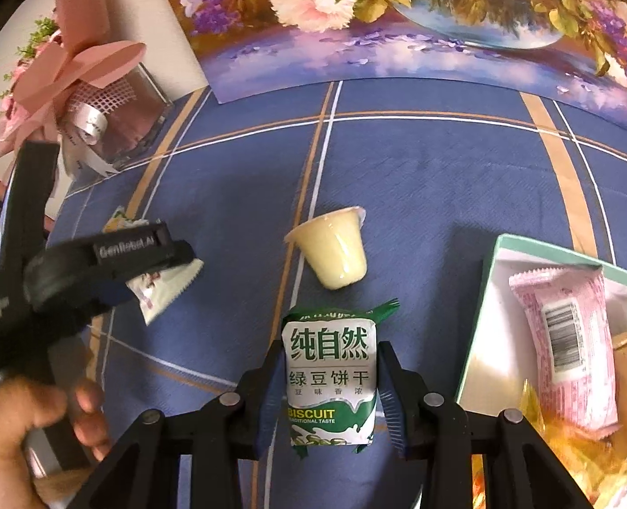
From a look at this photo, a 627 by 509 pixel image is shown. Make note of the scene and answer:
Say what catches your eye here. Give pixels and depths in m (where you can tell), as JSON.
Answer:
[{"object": "pink wrapped bar", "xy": [564, 349]}, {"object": "white tray", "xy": [479, 318], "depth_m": 0.104}, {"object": "floral painting", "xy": [412, 20]}, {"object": "mung-bean biscuit packet", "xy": [330, 380], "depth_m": 0.101}, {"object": "pale yellow jelly cup", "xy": [332, 251], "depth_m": 0.137}]

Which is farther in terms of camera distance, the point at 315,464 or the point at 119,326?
the point at 119,326

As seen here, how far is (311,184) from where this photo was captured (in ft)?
0.66

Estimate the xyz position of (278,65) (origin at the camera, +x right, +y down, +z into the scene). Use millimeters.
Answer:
(-41, -206, 243)

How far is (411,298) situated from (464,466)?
0.359 feet

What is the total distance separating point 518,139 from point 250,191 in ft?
0.75

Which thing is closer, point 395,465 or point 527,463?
point 527,463

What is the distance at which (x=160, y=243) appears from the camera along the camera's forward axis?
0.428 ft

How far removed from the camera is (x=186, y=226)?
226 mm

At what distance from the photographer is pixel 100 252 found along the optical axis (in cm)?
9.2

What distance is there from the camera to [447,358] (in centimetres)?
12.8

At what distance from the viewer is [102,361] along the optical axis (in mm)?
204

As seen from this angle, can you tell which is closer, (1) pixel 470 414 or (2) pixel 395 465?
(1) pixel 470 414

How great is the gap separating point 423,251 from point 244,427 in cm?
13.5

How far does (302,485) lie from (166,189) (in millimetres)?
294

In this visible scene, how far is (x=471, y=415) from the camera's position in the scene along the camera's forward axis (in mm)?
65

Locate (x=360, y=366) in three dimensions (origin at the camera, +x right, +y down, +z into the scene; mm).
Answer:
(18, 44, 101)

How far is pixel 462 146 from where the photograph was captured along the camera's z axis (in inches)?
6.93
